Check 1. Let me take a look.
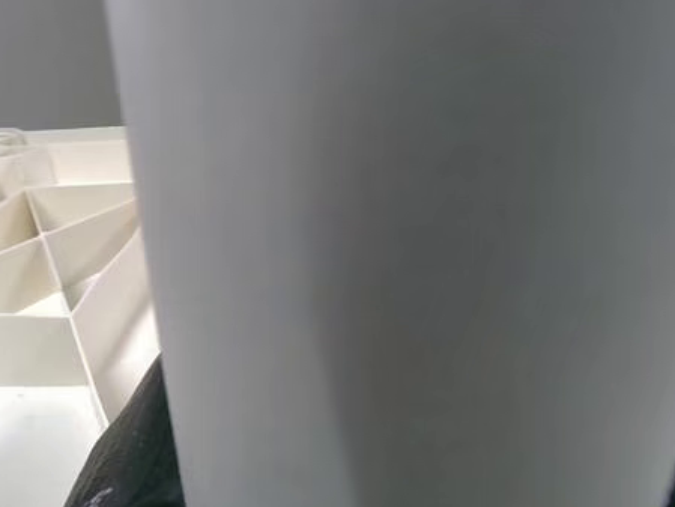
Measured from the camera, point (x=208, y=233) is 2 inches away.
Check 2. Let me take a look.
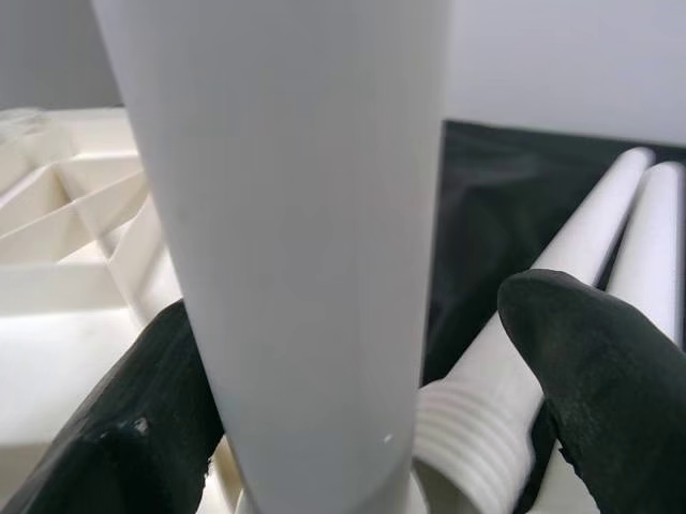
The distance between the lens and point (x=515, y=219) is 12 inches.
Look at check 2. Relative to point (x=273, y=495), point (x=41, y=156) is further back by 13 inches.
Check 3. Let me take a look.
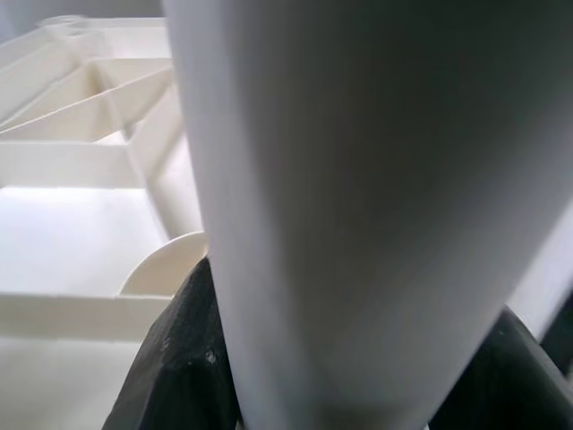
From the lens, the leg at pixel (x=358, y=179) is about 2 inches away.
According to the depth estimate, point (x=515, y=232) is 2 inches from the camera.
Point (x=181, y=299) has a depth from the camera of 3 inches.
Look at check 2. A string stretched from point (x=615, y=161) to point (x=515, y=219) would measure 6 inches.
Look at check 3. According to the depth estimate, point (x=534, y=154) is 2 inches from the camera.
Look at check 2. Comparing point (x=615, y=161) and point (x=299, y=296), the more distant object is point (x=615, y=161).
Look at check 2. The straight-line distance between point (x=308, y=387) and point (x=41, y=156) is 18 inches.
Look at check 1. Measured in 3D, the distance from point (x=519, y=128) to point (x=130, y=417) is 2 inches.
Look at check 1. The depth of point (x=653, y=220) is 2 inches.
